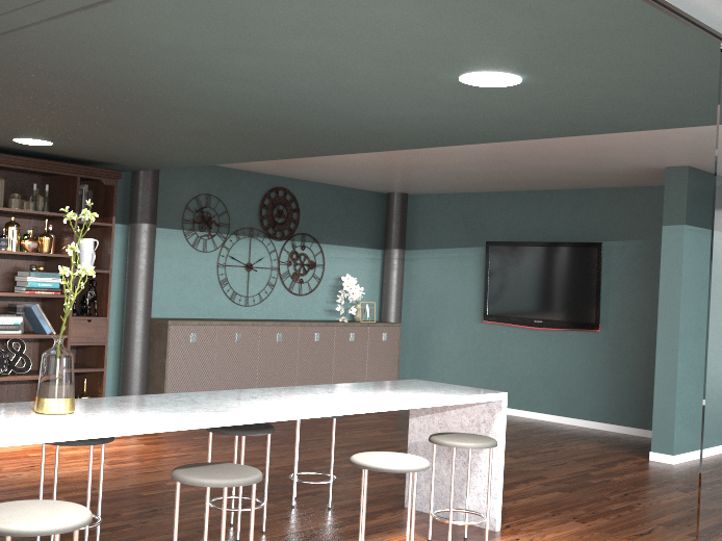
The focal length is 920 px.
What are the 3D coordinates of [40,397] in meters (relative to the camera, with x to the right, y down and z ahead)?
(-1.10, 0.44, 3.18)

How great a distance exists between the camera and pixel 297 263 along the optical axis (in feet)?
30.2

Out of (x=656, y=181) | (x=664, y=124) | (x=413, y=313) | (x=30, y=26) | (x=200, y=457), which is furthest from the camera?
(x=413, y=313)

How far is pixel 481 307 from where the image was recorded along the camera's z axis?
9.41 meters

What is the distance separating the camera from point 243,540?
4.24 metres

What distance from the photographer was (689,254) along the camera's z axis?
22.7 ft

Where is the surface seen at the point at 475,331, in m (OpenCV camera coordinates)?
(1.18, 0.62, 9.44)

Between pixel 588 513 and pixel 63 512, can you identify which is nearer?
pixel 63 512

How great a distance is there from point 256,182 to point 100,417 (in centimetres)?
581

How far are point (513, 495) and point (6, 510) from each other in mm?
3504

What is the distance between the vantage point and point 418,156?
7174 mm

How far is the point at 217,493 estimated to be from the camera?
16.8 ft

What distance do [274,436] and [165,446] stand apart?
3.15ft

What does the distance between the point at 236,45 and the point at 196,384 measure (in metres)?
5.00

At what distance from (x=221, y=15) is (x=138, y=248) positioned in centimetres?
495

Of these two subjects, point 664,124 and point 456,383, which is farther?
point 456,383

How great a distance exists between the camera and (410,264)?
1009 centimetres

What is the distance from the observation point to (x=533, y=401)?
8929mm

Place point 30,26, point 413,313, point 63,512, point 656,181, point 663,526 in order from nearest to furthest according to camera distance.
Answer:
point 63,512 < point 30,26 < point 663,526 < point 656,181 < point 413,313

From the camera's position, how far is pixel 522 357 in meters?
9.04

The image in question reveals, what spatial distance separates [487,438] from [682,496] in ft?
6.69

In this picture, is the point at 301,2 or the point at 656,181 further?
the point at 656,181

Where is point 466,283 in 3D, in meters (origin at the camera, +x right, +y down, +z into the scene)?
(1.09, 0.14, 9.55)
